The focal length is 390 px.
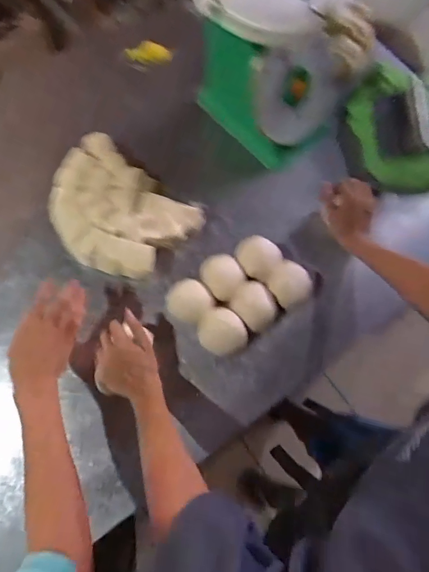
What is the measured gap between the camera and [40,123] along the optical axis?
2.849 ft

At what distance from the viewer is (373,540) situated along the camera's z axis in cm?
22.6

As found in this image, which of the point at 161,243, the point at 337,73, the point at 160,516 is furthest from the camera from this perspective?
the point at 337,73

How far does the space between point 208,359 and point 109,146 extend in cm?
44.9

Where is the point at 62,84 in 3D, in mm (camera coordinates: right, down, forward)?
(-322, -428, 836)

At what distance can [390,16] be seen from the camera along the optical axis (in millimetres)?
932

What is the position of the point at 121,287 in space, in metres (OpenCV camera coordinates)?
(-0.173, 0.003, 0.731)

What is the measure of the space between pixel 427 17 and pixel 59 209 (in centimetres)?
92.8

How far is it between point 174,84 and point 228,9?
26.9 cm

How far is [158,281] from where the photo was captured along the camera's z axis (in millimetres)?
745

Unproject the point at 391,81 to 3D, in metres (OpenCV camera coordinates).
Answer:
(0.361, -0.418, 0.807)

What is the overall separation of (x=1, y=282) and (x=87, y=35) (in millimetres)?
1421

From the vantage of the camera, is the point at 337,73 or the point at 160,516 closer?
the point at 160,516

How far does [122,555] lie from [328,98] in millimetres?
969

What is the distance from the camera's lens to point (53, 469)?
485 mm

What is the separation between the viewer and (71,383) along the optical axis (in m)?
0.659

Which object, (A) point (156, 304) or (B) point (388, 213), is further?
(B) point (388, 213)

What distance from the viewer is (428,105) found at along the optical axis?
0.792 metres

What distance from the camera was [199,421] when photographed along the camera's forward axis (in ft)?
2.165

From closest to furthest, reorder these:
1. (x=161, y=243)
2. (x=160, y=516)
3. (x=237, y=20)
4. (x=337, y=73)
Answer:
(x=160, y=516)
(x=237, y=20)
(x=161, y=243)
(x=337, y=73)

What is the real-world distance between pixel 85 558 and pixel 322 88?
85.3 centimetres

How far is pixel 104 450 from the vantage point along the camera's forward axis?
2.083 ft
